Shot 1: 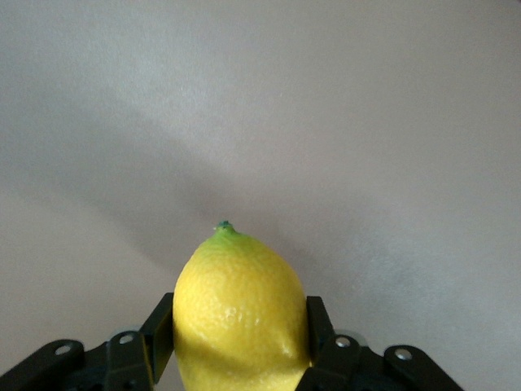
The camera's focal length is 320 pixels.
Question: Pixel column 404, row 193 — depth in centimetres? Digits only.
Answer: 24.9

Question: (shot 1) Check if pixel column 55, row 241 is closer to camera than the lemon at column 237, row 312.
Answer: Nope

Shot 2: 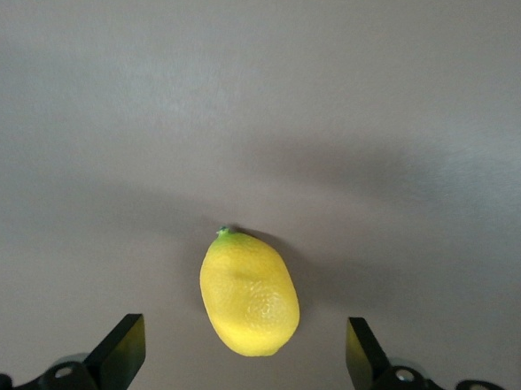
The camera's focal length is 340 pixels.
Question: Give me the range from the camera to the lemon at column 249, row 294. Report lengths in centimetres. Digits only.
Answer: 21.0

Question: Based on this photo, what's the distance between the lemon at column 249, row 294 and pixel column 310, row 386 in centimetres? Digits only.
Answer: 13.4

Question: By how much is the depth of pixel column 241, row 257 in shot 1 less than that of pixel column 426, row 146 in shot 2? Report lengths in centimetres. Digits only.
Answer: 10.5

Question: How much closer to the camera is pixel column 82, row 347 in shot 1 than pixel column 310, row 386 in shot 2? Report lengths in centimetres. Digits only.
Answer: 17.4

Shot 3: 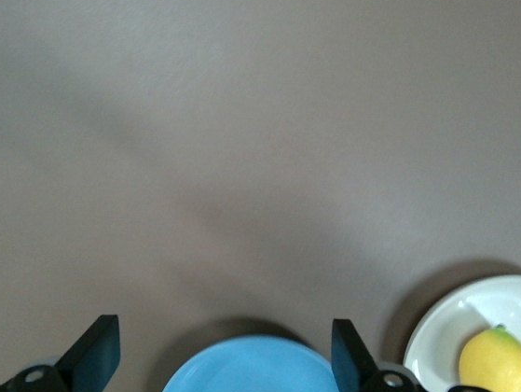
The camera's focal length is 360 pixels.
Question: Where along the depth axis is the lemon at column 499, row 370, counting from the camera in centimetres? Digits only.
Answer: 34.2

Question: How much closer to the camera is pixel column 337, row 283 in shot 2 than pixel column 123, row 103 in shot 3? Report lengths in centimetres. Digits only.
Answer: 4.7

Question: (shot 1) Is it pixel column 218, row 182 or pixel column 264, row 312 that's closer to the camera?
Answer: pixel column 264, row 312

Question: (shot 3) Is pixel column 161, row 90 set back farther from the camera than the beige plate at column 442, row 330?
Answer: Nope

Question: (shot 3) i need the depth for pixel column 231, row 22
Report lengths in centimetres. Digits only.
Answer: 31.0

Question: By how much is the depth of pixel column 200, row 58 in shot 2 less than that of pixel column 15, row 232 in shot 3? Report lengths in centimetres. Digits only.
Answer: 8.3

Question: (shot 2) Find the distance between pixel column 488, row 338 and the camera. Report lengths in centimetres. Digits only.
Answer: 26.9

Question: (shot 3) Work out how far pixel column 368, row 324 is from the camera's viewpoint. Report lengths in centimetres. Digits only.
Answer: 37.6

